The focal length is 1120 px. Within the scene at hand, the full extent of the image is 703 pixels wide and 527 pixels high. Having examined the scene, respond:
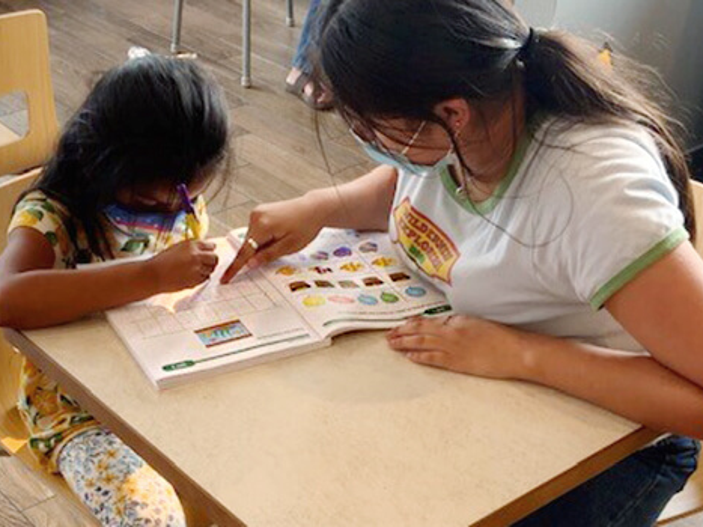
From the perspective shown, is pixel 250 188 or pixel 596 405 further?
pixel 250 188

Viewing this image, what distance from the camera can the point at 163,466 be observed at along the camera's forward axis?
985mm

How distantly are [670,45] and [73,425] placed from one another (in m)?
2.13

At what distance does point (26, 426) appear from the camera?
4.69 ft

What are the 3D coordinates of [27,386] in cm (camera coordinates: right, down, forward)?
(-39, 15, 136)

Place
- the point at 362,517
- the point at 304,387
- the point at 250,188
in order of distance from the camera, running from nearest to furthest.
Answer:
the point at 362,517, the point at 304,387, the point at 250,188

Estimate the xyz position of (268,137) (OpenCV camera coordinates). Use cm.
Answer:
(-24, -37, 331)

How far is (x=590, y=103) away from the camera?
114cm

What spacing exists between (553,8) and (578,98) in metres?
1.59

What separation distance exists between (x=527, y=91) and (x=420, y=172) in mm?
153

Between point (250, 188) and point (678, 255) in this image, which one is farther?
point (250, 188)

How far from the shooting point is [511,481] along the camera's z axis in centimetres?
97

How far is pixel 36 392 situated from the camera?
1.36 metres

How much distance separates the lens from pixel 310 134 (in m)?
3.34

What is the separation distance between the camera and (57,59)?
148 inches

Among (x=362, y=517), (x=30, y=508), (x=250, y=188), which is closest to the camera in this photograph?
(x=362, y=517)

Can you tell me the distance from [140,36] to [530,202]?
3150 mm

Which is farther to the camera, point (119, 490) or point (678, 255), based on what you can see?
point (119, 490)

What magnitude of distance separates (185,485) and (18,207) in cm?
52

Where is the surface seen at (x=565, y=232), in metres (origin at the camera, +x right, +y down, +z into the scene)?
(0.21, -0.03, 1.10)

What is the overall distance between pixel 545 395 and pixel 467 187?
264 millimetres

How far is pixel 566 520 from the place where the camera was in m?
1.21

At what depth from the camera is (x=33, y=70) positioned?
2.18m
